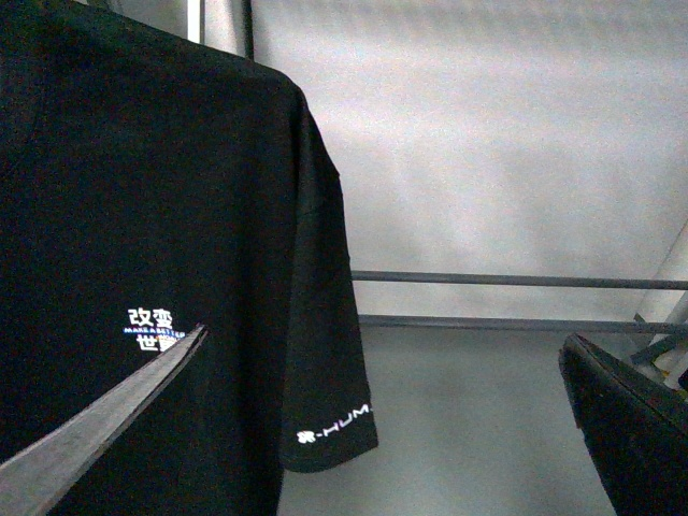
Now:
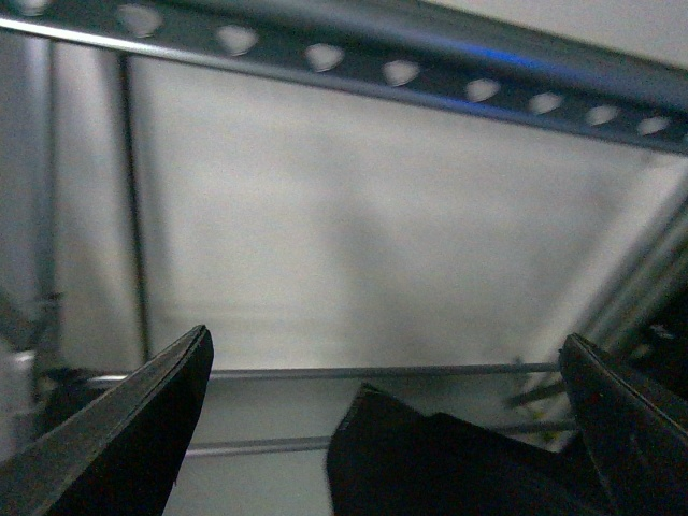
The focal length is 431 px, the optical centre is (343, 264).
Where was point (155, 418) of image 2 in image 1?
on the gripper
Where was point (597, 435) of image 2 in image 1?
on the gripper
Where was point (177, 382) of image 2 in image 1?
on the gripper
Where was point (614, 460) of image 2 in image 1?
on the gripper
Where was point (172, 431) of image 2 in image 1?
on the gripper
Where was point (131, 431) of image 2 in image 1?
on the gripper
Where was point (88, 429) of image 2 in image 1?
on the gripper
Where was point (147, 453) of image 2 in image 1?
on the gripper
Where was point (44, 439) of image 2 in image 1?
on the gripper
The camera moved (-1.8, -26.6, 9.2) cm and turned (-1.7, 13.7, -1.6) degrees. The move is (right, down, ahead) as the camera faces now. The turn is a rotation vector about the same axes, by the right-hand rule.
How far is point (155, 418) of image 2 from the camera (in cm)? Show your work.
Same point in image 1: it moves with the camera, so can't triangulate
Depth by eye ≈ 7.4 cm
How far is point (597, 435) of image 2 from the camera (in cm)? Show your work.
Same point in image 1: it moves with the camera, so can't triangulate
Depth by eye ≈ 8.7 cm
